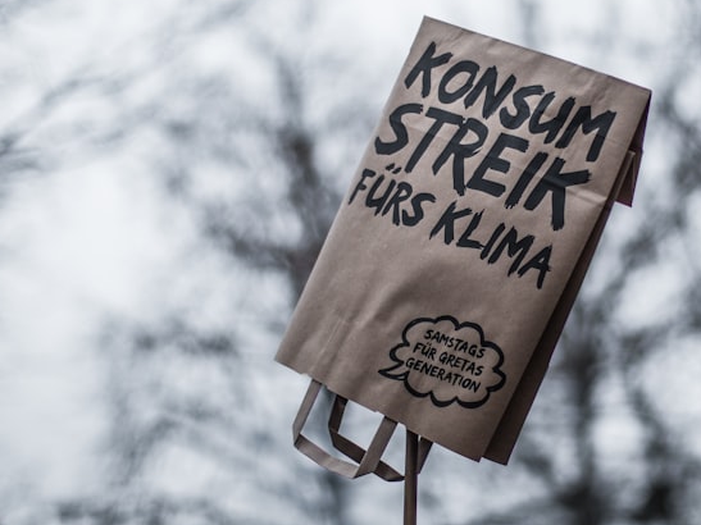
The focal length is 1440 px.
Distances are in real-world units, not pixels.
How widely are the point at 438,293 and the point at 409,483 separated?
1.70ft

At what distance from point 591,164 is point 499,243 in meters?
0.33

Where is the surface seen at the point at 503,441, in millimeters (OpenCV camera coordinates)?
(408, 479, 3848)

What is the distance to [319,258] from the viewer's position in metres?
4.22

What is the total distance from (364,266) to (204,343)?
54.7ft

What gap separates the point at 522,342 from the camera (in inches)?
150

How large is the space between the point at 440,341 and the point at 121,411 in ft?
53.2

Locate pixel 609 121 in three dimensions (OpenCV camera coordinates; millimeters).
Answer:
(709, -388, 3900)

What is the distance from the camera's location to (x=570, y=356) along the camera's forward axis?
21657 millimetres

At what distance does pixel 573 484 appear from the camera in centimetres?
2158

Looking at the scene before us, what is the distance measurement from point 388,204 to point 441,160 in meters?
0.19

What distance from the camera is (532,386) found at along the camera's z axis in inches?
152

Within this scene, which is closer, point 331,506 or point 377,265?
point 377,265

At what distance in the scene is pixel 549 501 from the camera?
71.0 feet

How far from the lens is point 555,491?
2160cm

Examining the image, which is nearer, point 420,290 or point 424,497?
point 420,290

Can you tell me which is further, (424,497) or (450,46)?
(424,497)

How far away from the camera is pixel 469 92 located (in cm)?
413

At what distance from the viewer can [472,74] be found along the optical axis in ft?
13.6

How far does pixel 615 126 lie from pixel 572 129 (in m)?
0.13

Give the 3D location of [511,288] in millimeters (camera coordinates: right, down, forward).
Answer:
(432, 71, 3834)
